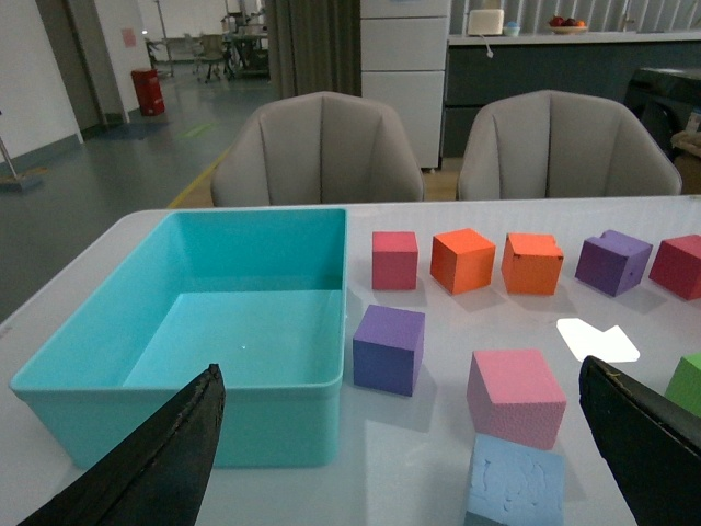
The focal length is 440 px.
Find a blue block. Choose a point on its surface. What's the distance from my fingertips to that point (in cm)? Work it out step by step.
Where the fingertips would meet: at (388, 361), depth ≈ 10.2 cm
Blue block: at (517, 481), depth ≈ 27.6 cm
Ahead = object depth − fingertip depth = 27.6 − 10.2 = 17.4 cm
Right of the fingertips ≈ 9.7 cm
Down from the fingertips ≈ 11.4 cm
Total distance = √(ahead² + right² + down²) = √(17.4² + 9.7² + 11.4²) = 23.0 cm
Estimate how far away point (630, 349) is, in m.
0.473
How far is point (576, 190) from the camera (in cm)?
103.9
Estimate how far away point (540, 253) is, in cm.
53.7
